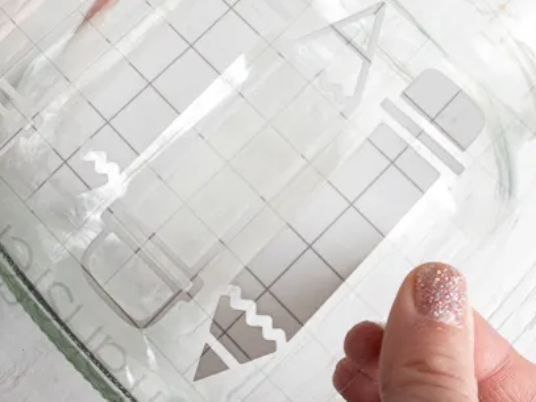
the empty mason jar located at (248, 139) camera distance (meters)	0.287
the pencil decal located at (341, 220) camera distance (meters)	0.281
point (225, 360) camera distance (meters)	0.275
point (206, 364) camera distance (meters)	0.276
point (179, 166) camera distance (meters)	0.284
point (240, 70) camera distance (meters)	0.289
